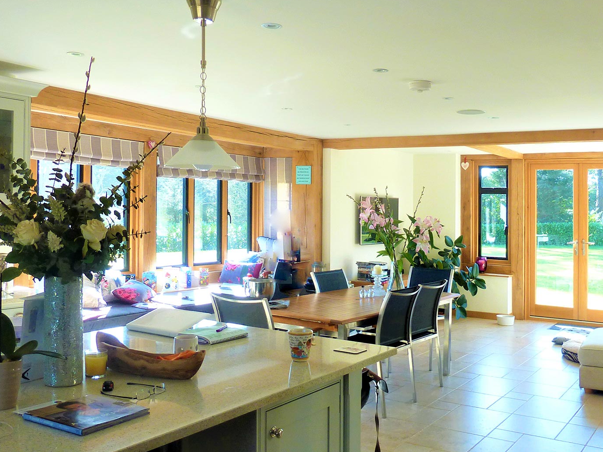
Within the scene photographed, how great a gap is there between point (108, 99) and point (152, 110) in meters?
0.45

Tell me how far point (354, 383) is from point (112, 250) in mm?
984

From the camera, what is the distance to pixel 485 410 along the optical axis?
4.44 m

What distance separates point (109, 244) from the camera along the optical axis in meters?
1.92

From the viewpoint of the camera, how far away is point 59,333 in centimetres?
189

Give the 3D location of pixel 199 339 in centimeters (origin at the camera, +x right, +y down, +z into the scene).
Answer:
(-42, 47, 258)

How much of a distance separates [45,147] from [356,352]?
4.33 m

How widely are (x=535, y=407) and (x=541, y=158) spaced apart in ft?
15.4

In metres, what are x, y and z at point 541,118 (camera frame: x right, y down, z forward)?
(2.12, -0.95, 5.42)

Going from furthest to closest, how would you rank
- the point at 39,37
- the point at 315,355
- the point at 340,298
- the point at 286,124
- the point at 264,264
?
1. the point at 264,264
2. the point at 286,124
3. the point at 340,298
4. the point at 39,37
5. the point at 315,355

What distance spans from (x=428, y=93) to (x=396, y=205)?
4.10 meters

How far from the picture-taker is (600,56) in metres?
3.38

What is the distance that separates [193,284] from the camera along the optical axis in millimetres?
6945

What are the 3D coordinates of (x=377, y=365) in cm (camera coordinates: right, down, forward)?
(63, 115, 510)

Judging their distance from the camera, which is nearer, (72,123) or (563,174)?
(72,123)

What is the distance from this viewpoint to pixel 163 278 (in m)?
6.52

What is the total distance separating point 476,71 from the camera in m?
3.84

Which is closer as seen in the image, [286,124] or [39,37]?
[39,37]

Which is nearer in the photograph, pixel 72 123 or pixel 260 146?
pixel 72 123

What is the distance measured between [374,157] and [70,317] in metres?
6.58

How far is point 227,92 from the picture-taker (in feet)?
15.4

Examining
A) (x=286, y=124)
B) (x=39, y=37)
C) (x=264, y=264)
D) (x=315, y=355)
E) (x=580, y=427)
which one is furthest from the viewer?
(x=264, y=264)

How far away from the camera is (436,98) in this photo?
4.71 m
